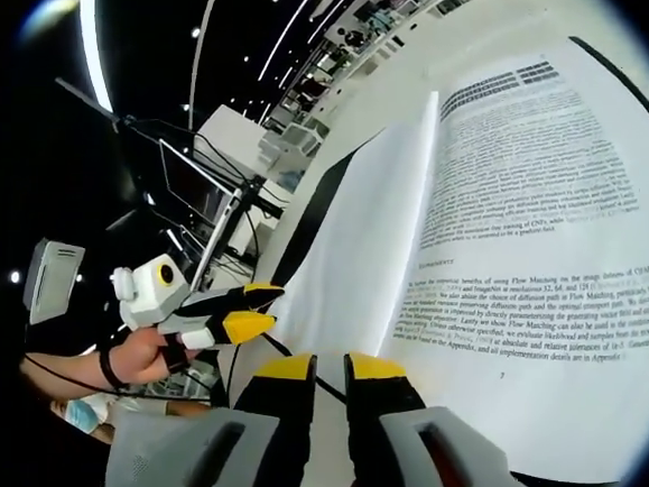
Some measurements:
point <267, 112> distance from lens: 4743 mm.
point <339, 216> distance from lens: 276 mm.
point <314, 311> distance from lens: 205 mm.
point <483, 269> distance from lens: 87 mm.
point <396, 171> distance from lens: 204 mm.
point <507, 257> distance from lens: 79 mm.
